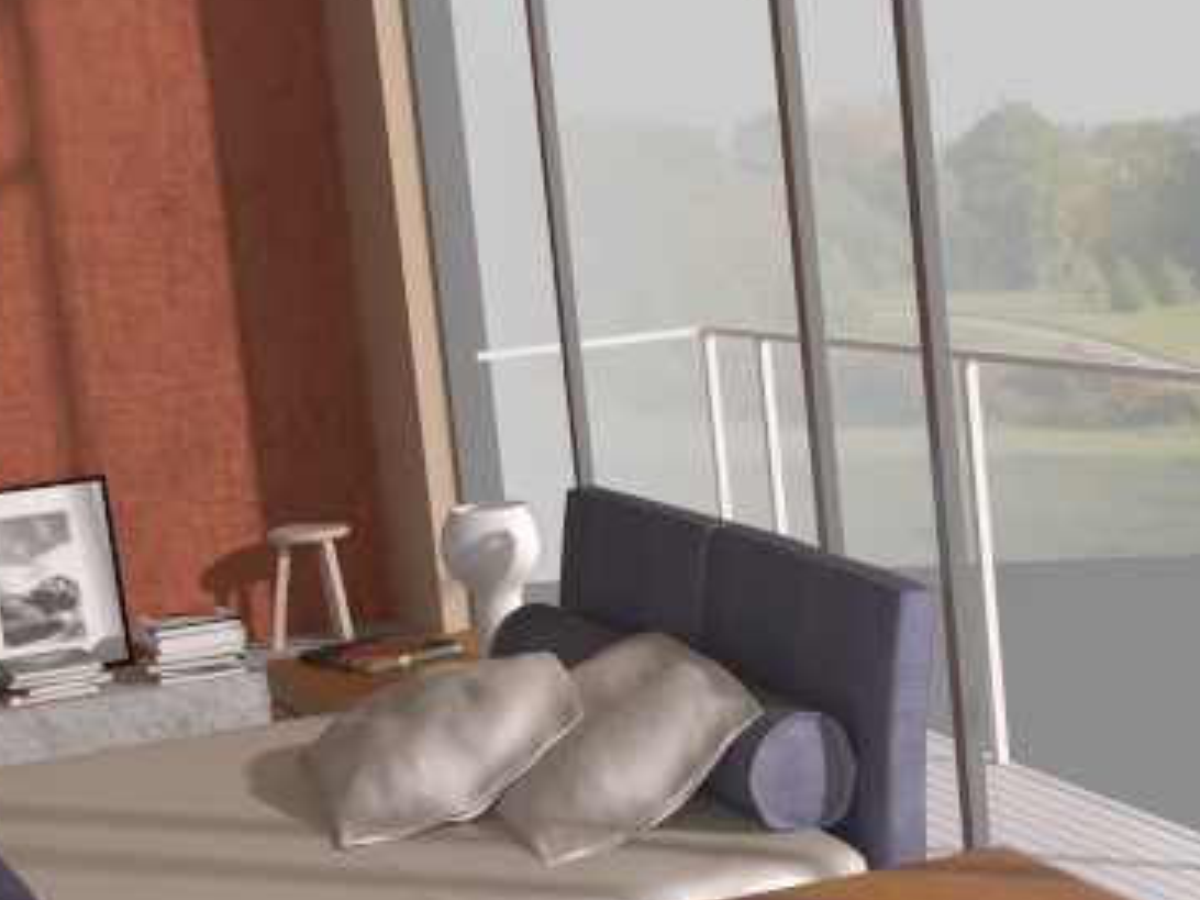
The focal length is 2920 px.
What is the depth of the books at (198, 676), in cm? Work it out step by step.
Edges: (151, 679), (250, 674)
Physical span ≈ 28.1 cm
Span in pixels = √((250 - 151)² + (679 - 674)²) = 99 px
Distance = focal length × physical span / span in pixels = 2920 × 28.1 / 99 = 828.8 cm
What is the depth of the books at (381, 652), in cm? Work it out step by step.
Edges: (297, 660), (465, 646)
Physical span ≈ 37.4 cm
Span in pixels = √((465 - 297)² + (660 - 646)²) = 169 px
Distance = focal length × physical span / span in pixels = 2920 × 37.4 / 169 = 646.2 cm
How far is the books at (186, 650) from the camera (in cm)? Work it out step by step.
Edges: (138, 651), (247, 646)
Physical span ≈ 30.8 cm
Span in pixels = √((247 - 138)² + (651 - 646)²) = 109 px
Distance = focal length × physical span / span in pixels = 2920 × 30.8 / 109 = 825.1 cm
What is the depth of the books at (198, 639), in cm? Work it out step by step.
Edges: (135, 639), (247, 634)
Physical span ≈ 31.7 cm
Span in pixels = √((247 - 135)² + (639 - 634)²) = 112 px
Distance = focal length × physical span / span in pixels = 2920 × 31.7 / 112 = 826.5 cm
